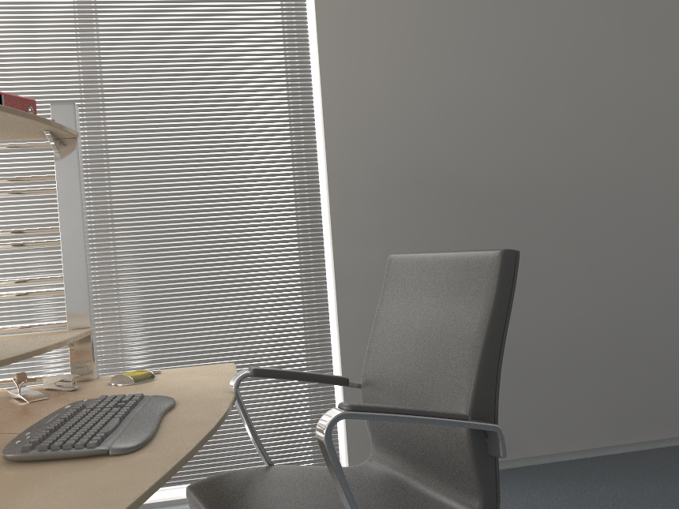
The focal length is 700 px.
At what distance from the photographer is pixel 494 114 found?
3275mm

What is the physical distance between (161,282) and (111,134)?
0.67 meters

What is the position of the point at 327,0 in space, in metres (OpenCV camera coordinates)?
(-0.05, -1.13, 3.11)

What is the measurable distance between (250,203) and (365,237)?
1.75ft

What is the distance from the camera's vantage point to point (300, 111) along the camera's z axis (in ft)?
10.3

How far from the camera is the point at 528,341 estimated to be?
3307 millimetres

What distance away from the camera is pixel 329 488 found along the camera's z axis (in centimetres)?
160

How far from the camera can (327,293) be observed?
125 inches

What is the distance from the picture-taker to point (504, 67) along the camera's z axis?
3286mm

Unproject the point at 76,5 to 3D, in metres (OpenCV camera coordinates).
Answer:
(-1.12, -1.06, 2.95)

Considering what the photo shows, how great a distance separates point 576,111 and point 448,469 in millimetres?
2323

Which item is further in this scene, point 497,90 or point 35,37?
point 497,90

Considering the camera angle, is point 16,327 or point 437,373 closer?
point 437,373

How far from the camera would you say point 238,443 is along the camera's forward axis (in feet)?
10.1

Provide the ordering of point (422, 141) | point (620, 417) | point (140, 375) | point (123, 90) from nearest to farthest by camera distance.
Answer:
point (140, 375) → point (123, 90) → point (422, 141) → point (620, 417)

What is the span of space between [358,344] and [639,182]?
62.3 inches

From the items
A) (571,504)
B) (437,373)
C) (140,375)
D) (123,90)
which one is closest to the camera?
(437,373)

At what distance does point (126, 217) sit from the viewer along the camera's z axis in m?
2.99

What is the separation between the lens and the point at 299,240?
124 inches

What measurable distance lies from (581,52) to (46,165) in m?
2.50

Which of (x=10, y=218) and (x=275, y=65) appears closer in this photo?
(x=10, y=218)

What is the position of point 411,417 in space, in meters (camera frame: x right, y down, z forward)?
(0.14, 0.31, 1.33)

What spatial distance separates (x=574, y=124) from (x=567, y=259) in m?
0.64
